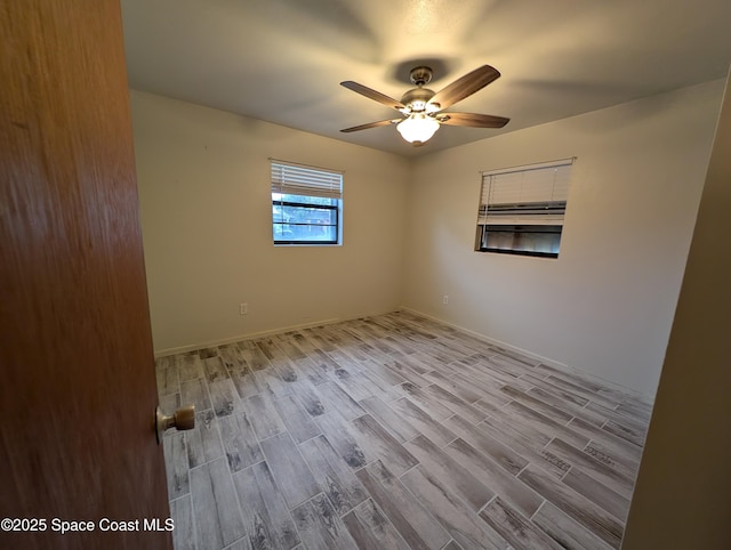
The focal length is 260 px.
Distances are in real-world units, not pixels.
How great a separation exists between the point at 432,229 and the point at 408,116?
2064 mm

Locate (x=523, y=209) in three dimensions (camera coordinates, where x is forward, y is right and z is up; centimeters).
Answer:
(289, 173, 72)

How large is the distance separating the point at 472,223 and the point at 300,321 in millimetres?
2520

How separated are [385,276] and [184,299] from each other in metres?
2.62

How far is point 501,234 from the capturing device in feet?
10.3

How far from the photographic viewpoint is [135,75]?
2.02 metres

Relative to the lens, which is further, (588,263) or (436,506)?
(588,263)

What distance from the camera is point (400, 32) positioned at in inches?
59.0

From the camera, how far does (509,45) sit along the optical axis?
5.12 ft

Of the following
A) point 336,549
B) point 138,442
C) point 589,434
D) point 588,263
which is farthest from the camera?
point 588,263

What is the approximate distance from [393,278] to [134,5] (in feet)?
12.0

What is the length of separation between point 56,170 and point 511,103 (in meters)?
2.84

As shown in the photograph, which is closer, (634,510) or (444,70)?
(634,510)

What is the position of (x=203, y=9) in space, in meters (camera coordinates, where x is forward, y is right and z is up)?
(1.40, -0.85, 1.40)

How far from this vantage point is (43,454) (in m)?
0.25

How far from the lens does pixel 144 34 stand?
1.58 meters

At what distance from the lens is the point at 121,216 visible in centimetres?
48

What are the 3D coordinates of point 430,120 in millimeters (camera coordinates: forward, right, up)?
(1874, 458, 1098)

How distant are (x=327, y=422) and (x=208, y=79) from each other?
2705 mm

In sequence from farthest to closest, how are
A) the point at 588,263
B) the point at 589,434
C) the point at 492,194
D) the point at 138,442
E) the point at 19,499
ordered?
the point at 492,194, the point at 588,263, the point at 589,434, the point at 138,442, the point at 19,499

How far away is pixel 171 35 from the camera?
159 centimetres

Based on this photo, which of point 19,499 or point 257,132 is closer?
point 19,499

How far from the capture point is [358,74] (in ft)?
6.31
